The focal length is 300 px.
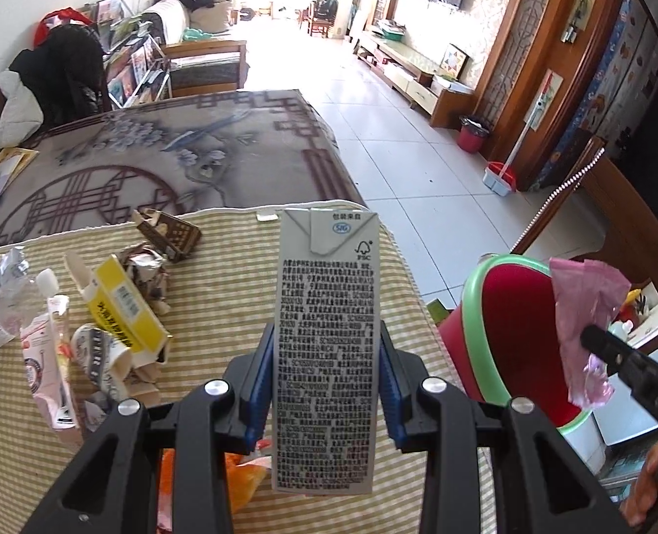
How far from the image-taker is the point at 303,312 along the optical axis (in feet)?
0.331

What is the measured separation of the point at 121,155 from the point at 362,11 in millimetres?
4546

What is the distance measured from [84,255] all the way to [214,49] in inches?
73.09

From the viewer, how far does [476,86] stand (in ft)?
6.473

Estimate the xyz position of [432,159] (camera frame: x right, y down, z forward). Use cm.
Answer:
(72.2, -74.1, 192.0)

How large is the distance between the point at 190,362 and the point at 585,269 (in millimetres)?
330

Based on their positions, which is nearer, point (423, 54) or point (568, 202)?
point (568, 202)

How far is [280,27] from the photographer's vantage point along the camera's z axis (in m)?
3.602

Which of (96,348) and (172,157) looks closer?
(96,348)

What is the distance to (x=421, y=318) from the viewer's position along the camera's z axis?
322 mm

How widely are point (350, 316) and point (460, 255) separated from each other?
4.874 ft

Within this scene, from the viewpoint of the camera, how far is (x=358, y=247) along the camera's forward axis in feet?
0.349

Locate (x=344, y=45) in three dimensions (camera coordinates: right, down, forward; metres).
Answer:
(0.229, -3.208, 3.534)

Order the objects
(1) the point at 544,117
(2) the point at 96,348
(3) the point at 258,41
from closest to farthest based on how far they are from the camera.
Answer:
(2) the point at 96,348
(1) the point at 544,117
(3) the point at 258,41

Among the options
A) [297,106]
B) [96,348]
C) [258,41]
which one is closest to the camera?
[96,348]

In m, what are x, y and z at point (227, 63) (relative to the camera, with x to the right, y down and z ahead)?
(-0.645, -1.286, 1.527)

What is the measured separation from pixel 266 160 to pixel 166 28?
5.936ft

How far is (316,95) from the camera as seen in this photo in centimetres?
226.1

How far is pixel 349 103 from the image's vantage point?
7.411 feet

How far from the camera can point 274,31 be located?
11.408 ft

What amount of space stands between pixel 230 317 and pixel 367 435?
0.224 meters

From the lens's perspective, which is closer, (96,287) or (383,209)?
(96,287)

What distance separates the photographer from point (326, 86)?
2.428m
